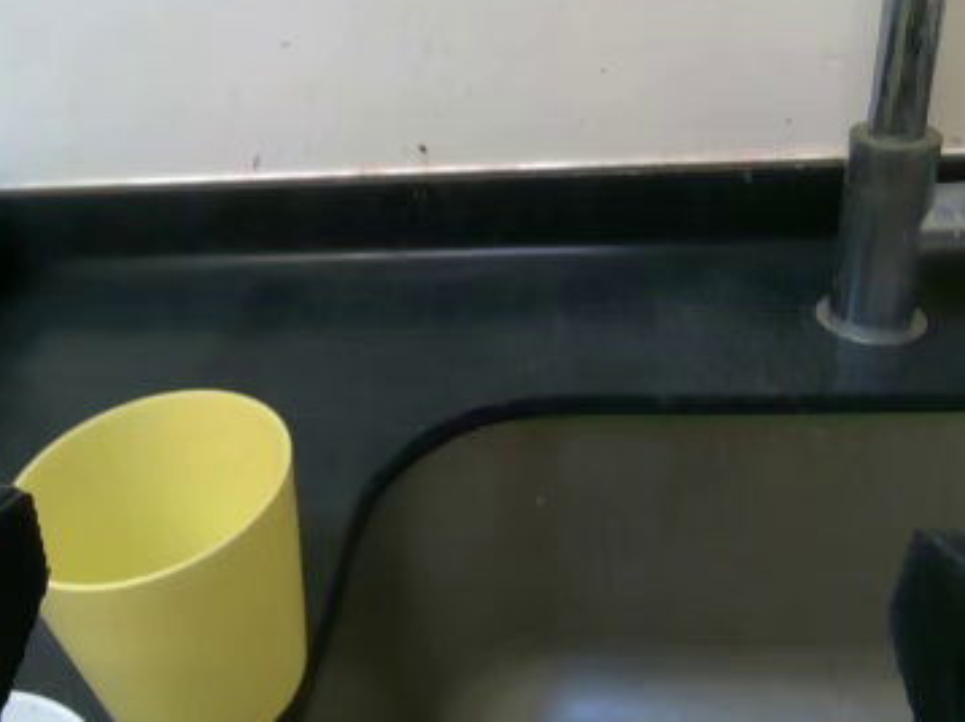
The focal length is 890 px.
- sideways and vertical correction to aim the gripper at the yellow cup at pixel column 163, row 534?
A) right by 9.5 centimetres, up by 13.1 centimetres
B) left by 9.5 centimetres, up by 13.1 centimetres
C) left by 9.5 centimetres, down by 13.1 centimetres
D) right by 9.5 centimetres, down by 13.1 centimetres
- C
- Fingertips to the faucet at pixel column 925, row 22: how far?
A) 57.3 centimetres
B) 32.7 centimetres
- B
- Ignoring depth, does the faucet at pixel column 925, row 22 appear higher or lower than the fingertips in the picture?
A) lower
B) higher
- B
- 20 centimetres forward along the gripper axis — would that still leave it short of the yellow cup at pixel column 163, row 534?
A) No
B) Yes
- A
